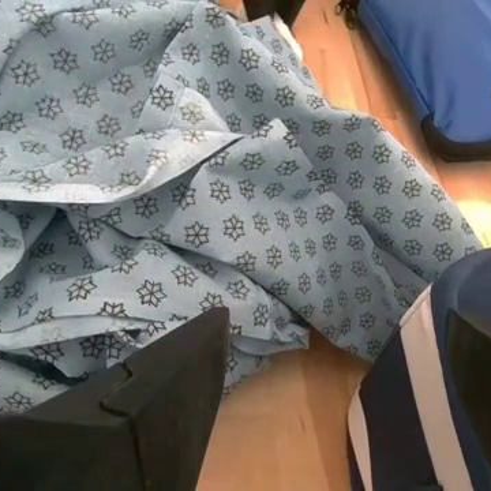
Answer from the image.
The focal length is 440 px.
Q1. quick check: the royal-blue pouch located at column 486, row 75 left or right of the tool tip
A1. The royal-blue pouch located at column 486, row 75? right.

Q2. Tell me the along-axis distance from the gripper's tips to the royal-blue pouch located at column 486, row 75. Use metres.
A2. Approx. 0.285 metres.

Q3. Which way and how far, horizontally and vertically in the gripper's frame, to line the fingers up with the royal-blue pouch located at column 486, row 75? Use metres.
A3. You'd move 0.136 metres to the right and 0.064 metres up.

